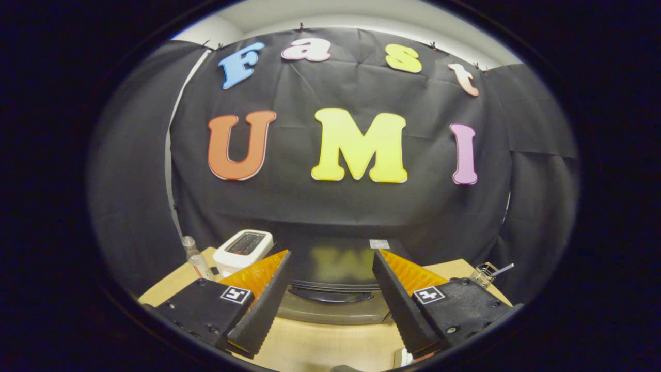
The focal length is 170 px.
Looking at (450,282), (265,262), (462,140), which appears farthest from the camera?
(462,140)

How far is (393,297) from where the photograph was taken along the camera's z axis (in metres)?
0.079

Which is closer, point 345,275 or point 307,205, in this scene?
point 345,275

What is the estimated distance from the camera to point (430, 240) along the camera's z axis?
0.585 metres

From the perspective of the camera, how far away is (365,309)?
288 millimetres

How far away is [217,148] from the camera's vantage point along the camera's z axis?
538mm

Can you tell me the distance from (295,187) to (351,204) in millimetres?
209

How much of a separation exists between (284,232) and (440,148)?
0.713 meters

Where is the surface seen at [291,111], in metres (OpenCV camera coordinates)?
(-0.166, -0.333, 0.554)

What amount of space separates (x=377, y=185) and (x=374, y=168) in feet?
0.223

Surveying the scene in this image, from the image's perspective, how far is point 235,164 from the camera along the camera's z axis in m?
0.550

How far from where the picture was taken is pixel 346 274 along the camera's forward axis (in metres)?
0.269

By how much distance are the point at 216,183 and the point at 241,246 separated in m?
0.345

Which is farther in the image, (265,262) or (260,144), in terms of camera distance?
(260,144)

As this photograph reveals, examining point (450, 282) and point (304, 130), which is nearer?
point (450, 282)

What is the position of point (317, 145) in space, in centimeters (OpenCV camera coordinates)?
(-6.3, -17.3, 56.8)

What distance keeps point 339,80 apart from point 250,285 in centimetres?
74.2

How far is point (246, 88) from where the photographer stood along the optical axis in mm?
526

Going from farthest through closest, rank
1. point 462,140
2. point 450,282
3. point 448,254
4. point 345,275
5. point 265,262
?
1. point 448,254
2. point 462,140
3. point 345,275
4. point 265,262
5. point 450,282

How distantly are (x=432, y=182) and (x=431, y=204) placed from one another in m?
0.098

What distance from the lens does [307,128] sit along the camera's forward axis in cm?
56.3

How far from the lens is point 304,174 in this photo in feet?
1.868

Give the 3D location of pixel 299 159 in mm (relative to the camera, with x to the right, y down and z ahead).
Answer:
(-126, -114, 566)
